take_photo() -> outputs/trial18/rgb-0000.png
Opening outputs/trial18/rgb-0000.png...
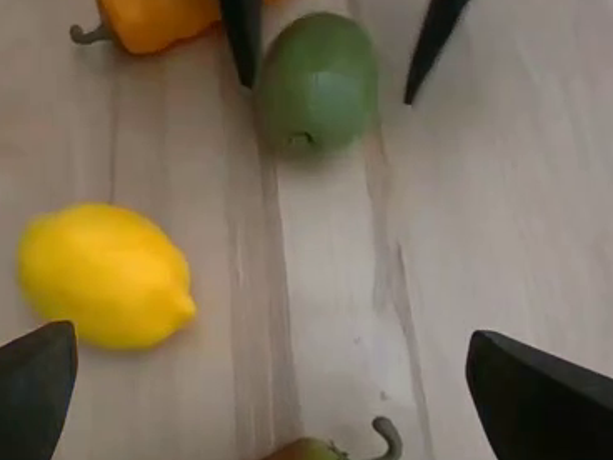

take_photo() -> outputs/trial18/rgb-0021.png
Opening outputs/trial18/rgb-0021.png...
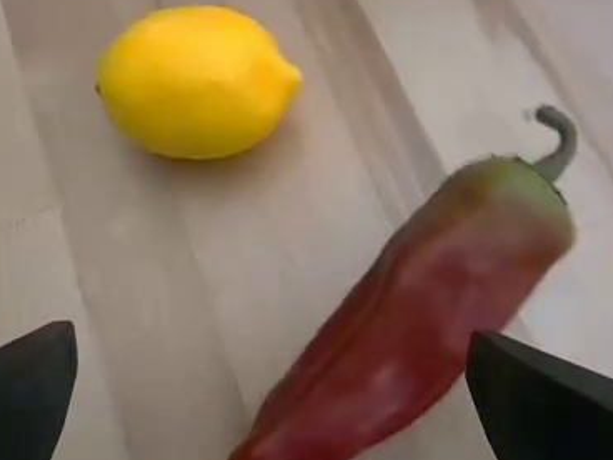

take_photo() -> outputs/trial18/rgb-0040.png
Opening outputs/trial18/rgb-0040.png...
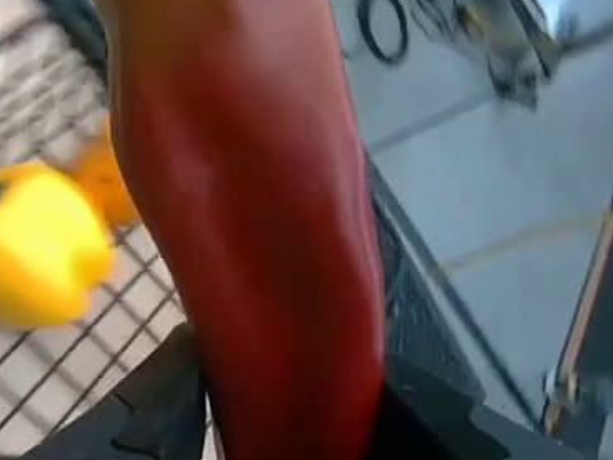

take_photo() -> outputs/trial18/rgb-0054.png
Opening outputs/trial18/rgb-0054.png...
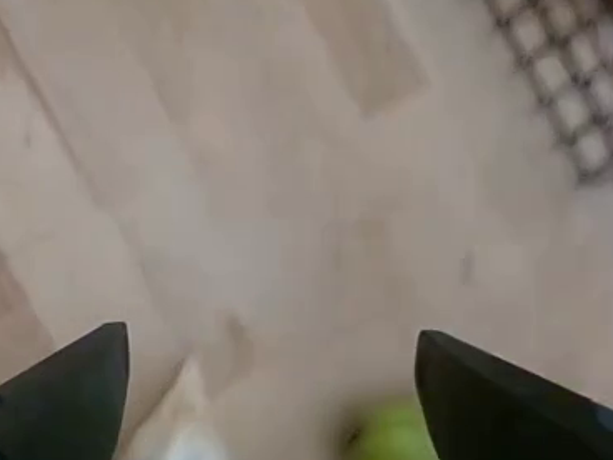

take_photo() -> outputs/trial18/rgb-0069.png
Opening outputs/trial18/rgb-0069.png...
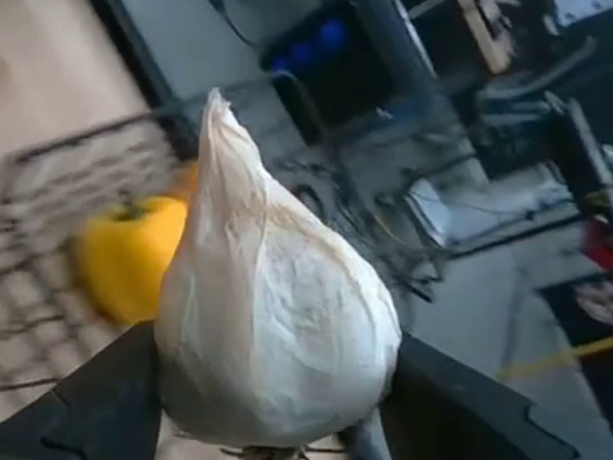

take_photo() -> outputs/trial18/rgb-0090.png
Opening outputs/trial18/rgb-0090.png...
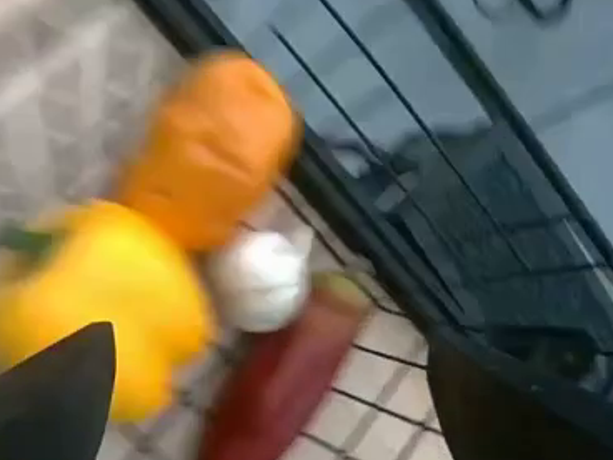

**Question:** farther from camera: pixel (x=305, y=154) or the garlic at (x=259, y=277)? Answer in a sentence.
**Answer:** That would be pixel (x=305, y=154).

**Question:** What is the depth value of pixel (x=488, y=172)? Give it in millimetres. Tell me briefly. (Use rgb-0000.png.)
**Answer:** Roughly 241 millimeters from the viewpoint.

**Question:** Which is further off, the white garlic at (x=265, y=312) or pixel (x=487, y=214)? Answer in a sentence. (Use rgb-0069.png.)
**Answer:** My answer is pixel (x=487, y=214).

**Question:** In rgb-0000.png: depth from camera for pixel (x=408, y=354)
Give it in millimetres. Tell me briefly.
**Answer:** Close to 214 millimeters.

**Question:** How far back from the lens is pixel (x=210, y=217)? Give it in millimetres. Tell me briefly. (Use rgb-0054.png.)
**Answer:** Around 256 millimeters.

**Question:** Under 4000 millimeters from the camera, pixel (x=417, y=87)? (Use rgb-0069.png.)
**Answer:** yes

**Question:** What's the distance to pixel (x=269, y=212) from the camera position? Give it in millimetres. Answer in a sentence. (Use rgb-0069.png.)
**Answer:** That's 93 millimeters.

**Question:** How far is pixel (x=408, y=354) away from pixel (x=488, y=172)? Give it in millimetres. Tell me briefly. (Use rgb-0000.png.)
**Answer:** About 85 millimeters.

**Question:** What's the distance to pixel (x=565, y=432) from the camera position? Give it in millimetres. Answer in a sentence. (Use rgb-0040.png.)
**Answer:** It's about 2678 millimeters away.

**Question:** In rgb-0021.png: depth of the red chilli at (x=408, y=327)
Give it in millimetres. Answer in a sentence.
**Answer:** That's 154 millimeters.

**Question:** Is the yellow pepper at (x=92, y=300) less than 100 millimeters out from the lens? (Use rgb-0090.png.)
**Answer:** no

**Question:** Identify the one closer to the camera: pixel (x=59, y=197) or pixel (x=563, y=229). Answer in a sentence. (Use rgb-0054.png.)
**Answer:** Pixel (x=59, y=197) is nearer.

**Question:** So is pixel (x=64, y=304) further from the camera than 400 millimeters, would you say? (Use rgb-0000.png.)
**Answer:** no

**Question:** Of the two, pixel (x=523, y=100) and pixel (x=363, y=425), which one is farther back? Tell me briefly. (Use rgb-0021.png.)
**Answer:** Pixel (x=523, y=100), I'd say.

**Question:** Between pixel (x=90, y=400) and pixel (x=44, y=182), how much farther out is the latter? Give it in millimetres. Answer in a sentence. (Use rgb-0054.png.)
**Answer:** It's 153 millimeters farther away.

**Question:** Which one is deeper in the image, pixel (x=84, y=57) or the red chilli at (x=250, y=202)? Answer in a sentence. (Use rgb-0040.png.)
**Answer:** Pixel (x=84, y=57) is the more distant one.

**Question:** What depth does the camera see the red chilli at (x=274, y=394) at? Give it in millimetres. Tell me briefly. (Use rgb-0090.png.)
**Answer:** About 241 millimeters from the camera.

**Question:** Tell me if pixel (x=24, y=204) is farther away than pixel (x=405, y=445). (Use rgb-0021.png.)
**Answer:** yes

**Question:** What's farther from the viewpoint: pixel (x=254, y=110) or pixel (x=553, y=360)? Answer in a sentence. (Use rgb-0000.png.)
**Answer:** Pixel (x=254, y=110) is further.

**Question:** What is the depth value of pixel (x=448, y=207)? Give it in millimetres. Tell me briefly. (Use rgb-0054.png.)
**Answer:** 306 millimeters.

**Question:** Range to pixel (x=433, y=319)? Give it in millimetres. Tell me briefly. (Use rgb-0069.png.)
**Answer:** Estimated at 3201 millimeters.

